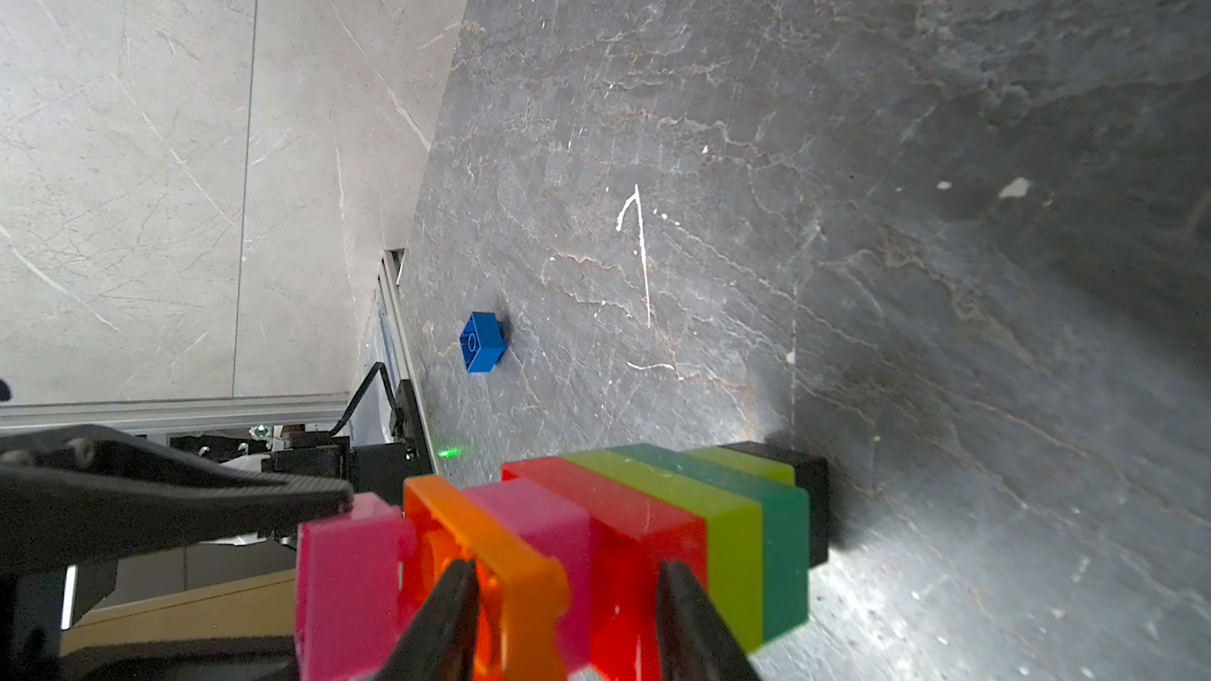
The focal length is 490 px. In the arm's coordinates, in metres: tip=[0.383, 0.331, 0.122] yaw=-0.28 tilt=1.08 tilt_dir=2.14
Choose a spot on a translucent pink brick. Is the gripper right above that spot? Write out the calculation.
Translucent pink brick: pixel (348, 591)
Spot straight below the gripper: (579, 582)
Offset right in the picture ~ -0.053 m
Offset up in the picture ~ -0.011 m
Picture right, in the arm's axes = (cos(yaw), sin(yaw)) = (cos(-0.28), sin(-0.28)) = (0.961, -0.276)
Picture up, in the arm's axes = (-sin(yaw), cos(yaw)) = (0.276, 0.961)
Move = offset right * picture right + offset up * picture up = -0.053 * (0.961, -0.276) + (-0.011) * (0.276, 0.961) = (-0.054, 0.004) m
Target = tip + move = (0.383, 0.331) + (-0.054, 0.004) = (0.329, 0.335) m
Length of the move = sqrt((-0.054)**2 + 0.004**2) = 0.054 m
Lined up (within 0.02 m)? 0.054 >= 0.02, so no
